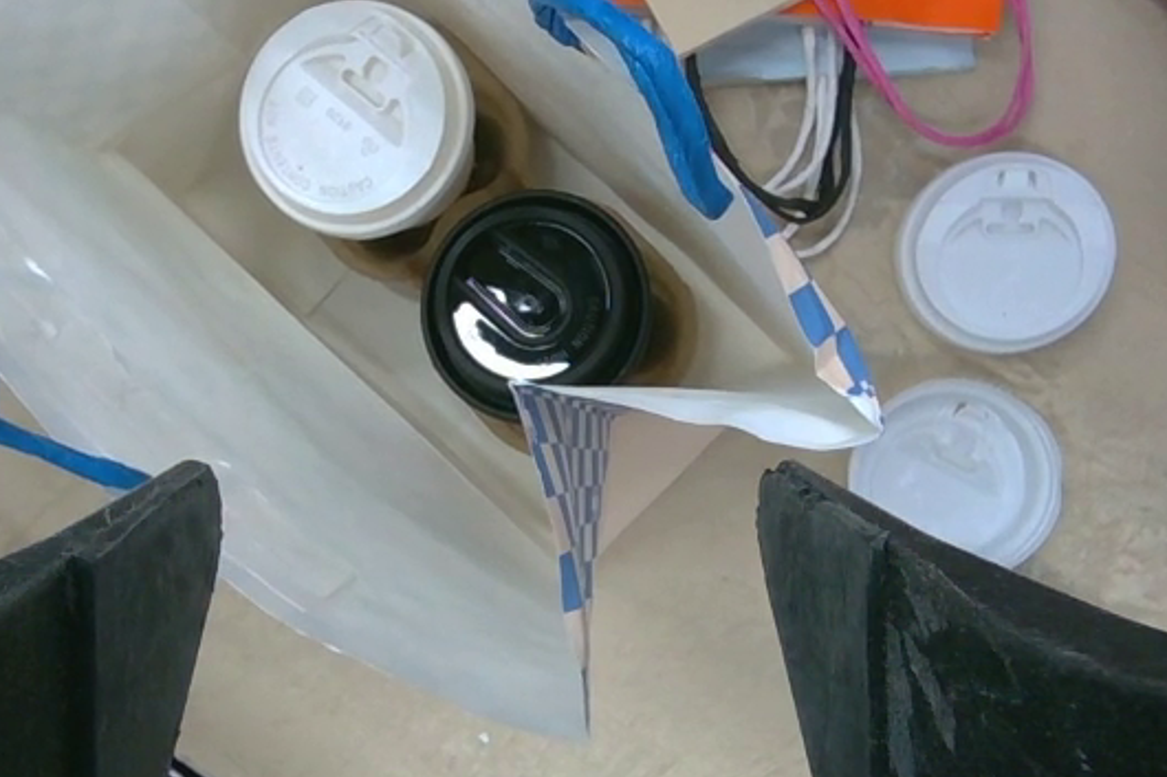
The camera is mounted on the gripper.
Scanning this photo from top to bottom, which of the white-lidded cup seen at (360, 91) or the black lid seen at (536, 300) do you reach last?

the black lid

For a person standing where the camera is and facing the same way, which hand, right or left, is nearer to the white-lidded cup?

left

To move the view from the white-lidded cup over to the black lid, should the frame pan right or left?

right

